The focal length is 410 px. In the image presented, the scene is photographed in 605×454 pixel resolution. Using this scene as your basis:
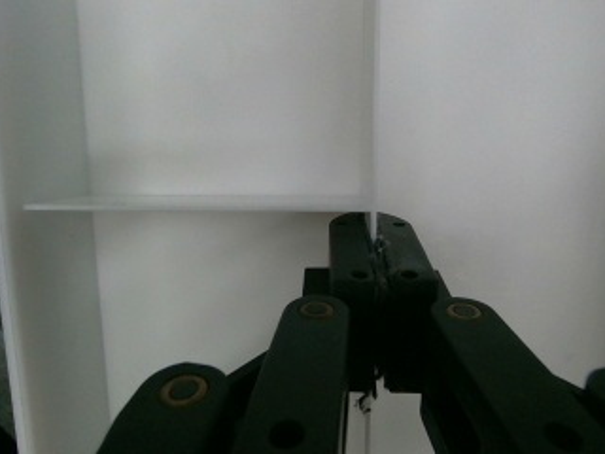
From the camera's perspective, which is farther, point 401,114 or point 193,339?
point 193,339

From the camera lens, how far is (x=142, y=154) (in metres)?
0.185

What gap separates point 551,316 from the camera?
6.94 inches

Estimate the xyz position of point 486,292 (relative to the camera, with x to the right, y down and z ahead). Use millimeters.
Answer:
(82, 29, 177)

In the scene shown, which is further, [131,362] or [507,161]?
[131,362]

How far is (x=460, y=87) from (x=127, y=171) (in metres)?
0.149

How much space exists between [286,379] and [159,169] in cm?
14.8

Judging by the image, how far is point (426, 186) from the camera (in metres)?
0.174

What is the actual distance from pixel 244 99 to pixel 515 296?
0.147 m

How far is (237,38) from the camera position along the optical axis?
0.573 ft

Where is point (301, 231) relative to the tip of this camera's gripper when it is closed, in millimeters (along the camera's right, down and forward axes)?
(-18, -5, 68)

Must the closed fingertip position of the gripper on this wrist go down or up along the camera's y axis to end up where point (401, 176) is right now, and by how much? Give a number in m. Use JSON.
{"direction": "up", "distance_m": 0.029}

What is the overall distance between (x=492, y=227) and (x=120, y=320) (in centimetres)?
17.4

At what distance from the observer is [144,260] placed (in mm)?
190

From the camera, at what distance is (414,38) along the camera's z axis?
0.167 metres

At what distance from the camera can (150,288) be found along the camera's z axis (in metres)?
0.192

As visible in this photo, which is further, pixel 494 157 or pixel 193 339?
pixel 193 339

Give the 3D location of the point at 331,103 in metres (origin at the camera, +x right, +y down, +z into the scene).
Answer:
(0.013, -0.053, 0.174)

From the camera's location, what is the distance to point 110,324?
0.197m

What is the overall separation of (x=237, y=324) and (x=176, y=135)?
8.8 cm

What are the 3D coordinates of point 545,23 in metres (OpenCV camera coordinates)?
(0.101, -0.084, 0.162)

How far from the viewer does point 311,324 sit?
0.233 ft

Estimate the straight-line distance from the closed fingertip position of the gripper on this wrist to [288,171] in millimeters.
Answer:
78

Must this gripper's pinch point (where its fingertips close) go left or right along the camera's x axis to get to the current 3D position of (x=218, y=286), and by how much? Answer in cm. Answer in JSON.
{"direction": "left", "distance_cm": 5.6}

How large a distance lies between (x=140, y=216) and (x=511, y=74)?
0.561 ft
